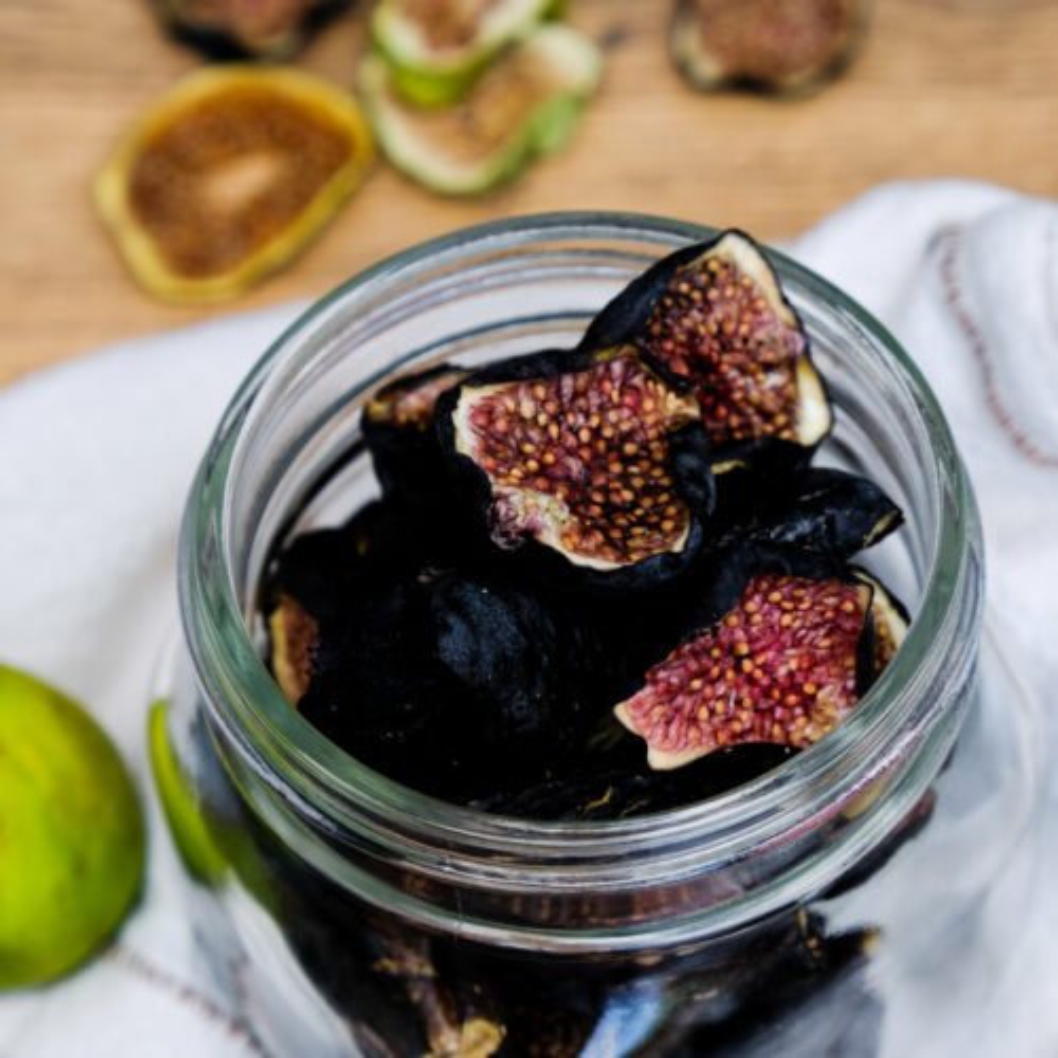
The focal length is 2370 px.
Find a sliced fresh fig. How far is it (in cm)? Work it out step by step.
Pixel: (582, 464)
Edge pixels: (449, 390), (701, 534)
Apparent size = √((701 - 449)² + (534 - 390)²) = 290 px
Real size ≈ 2.9 cm
Distance from the camera = focal length · real size / apparent size = 2370 · 2.9 / 290 = 23.7 cm
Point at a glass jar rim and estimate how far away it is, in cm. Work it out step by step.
Pixel: (561, 841)
Edge pixels: (180, 580), (968, 663)
Apparent size = √((968 - 180)² + (663 - 580)²) = 792 px
Real size ≈ 7.2 cm
Distance from the camera = focal length · real size / apparent size = 2370 · 7.2 / 792 = 21.5 cm
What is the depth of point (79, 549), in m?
0.33
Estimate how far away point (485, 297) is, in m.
0.26
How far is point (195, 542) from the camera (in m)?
0.23
